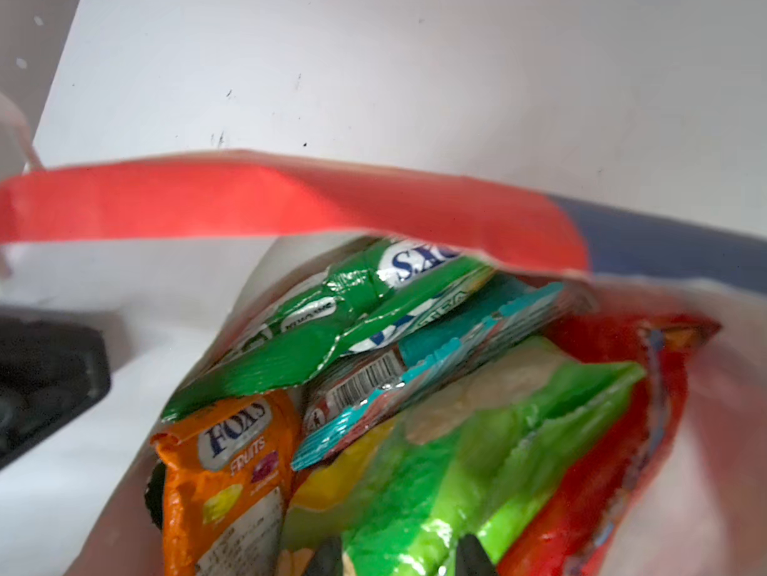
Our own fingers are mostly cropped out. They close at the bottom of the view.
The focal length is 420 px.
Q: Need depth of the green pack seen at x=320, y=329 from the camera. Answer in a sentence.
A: Seen from the camera, the green pack seen at x=320, y=329 lies at a depth of 0.151 metres.
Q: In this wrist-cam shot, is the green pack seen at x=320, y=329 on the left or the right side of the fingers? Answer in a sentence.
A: In the photo, the green pack seen at x=320, y=329 is found to the left of the gripper.
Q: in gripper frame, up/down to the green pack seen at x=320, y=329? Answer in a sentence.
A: To bring the jaws onto the green pack seen at x=320, y=329 vertically in the wrist view, the gripper should travel 0.015 metres up.
